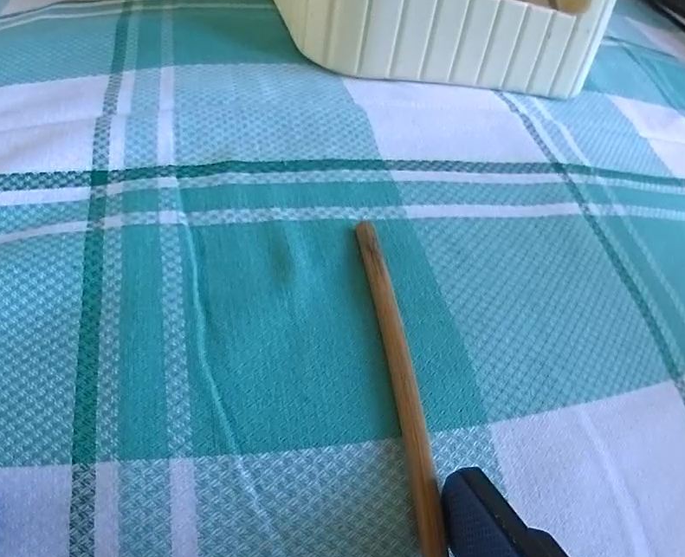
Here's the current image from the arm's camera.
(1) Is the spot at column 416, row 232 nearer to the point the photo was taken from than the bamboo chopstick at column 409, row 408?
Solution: no
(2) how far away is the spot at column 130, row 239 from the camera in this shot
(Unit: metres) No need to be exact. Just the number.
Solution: 0.14
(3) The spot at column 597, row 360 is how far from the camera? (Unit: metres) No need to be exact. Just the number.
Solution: 0.15
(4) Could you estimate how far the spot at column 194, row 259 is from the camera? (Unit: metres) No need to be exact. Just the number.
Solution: 0.14
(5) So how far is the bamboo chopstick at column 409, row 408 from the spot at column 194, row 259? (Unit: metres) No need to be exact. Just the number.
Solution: 0.07
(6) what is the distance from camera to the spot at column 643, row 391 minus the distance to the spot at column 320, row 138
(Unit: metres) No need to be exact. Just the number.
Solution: -0.04
